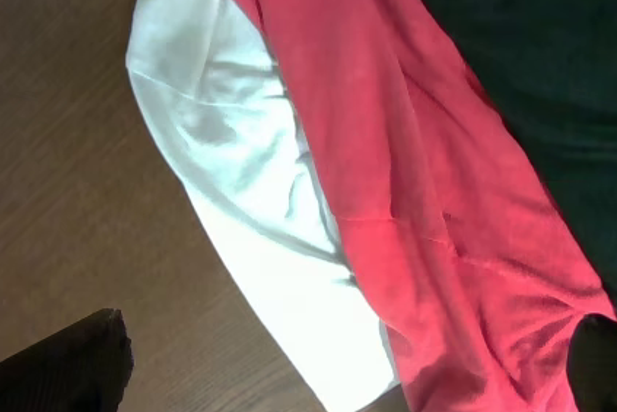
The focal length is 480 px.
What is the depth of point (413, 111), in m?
0.211
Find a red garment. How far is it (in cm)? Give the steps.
Position in the image: (477, 279)
Opposite edges: (322, 187), (486, 104)
Span in pixels = sqrt((486 - 322)**2 + (187 - 104)**2) = 184 px
True span ~ 8.5 cm
Distance from the camera = focal length * true span / span in pixels = 480 * 8.5 / 184 = 22.2 cm
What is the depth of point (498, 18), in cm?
20.9
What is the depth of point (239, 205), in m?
0.243
